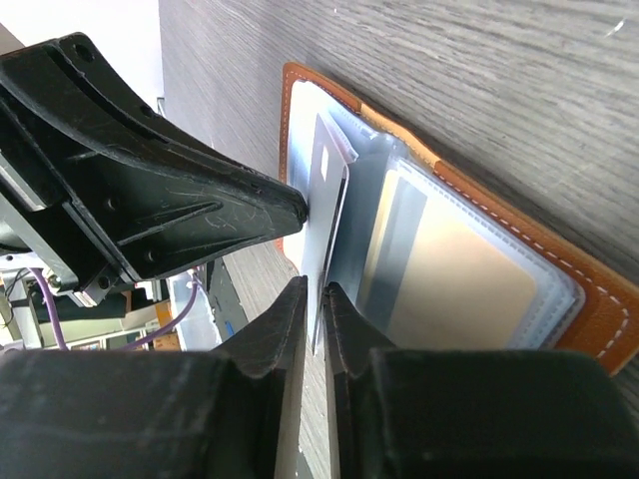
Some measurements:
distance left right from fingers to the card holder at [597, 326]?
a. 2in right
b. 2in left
a.
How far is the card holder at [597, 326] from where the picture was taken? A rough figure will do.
3in
